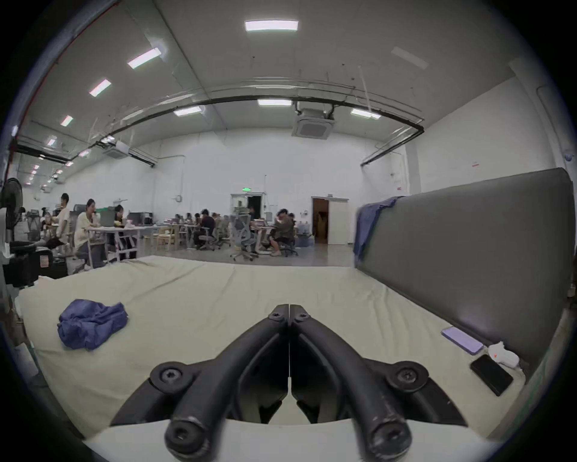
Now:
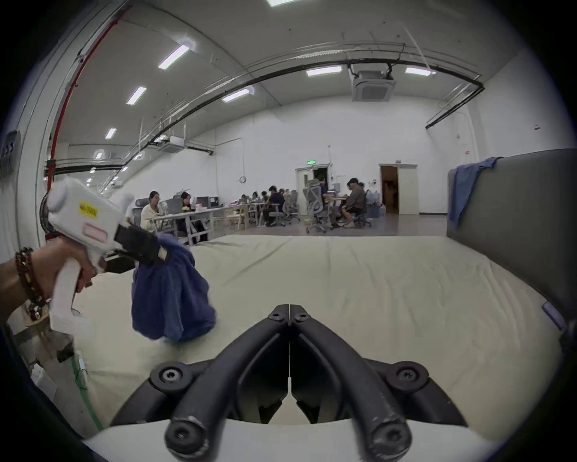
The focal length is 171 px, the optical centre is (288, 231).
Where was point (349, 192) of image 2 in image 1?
[278, 222]
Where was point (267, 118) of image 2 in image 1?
[212, 140]
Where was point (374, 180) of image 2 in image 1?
[305, 211]
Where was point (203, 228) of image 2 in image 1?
[130, 246]
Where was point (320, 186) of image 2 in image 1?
[250, 214]
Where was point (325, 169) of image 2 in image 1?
[259, 197]
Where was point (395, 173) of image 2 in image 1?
[327, 206]
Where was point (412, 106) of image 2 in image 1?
[352, 144]
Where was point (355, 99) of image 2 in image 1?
[295, 134]
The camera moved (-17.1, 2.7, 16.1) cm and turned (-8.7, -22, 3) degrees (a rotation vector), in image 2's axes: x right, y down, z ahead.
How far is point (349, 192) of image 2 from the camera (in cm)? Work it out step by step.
Match in image 1: (278, 222)
Lens distortion: small
With the camera's turn undone = (278, 222) rotated by (8.7, 22, -3) degrees = (345, 193)
Shift in x = 345 - 349 = -4 px, too small to triangulate
Depth ~ 658.3 cm
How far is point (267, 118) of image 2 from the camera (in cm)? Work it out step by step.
Match in image 1: (212, 140)
Lens distortion: too large to triangulate
Depth ~ 705.0 cm
